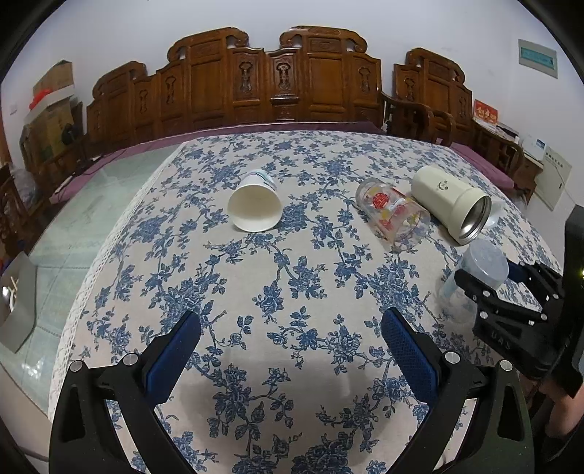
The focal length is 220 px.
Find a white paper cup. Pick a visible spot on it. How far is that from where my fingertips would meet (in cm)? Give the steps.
Where the fingertips would meet: at (291, 306), depth ≈ 13.1 cm
White paper cup: at (254, 206), depth ≈ 28.3 cm
Forward = object depth - fingertip depth = 28.3 - 13.1 = 15.2 cm
Right of the fingertips ≈ -4.7 cm
Down from the fingertips ≈ -8.8 cm
Straight-line distance = √(forward² + right² + down²) = √(15.2² + (-4.7)² + (-8.8)²) = 18.2 cm
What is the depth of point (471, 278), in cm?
15.7
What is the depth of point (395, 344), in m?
0.094
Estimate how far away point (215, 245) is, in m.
0.283
